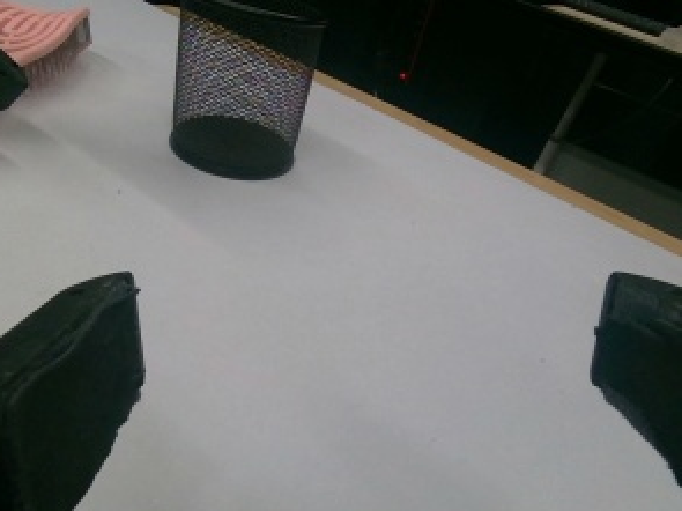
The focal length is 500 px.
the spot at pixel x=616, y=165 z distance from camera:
159.6 cm
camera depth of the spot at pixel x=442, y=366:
22.3 cm
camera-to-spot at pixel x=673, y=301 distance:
7.6 cm
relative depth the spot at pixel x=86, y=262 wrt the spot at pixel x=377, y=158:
-17.7 cm
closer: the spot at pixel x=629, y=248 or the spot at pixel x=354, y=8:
the spot at pixel x=629, y=248
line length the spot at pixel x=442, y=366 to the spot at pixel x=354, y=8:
151.2 cm
